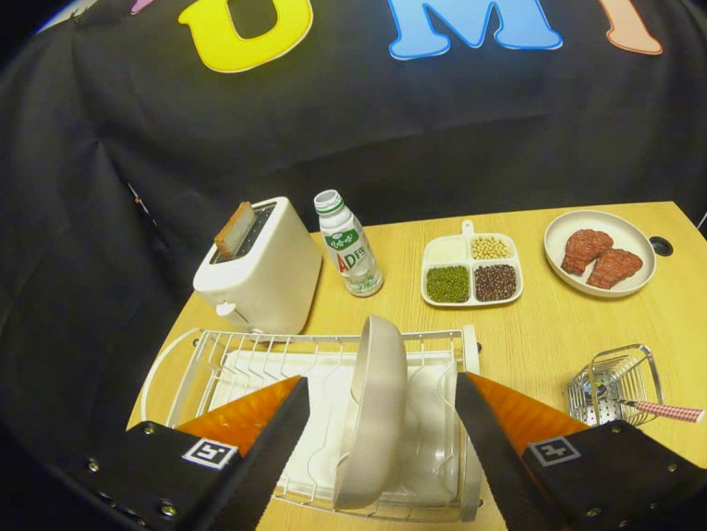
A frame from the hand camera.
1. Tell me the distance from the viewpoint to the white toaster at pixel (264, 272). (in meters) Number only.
0.400
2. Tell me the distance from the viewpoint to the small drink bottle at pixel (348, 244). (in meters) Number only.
0.422
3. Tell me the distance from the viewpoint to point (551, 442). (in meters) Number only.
0.062
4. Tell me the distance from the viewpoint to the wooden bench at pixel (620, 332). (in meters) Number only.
0.285
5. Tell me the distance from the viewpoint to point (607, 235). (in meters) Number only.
0.392
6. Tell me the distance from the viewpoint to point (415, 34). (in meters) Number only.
0.374
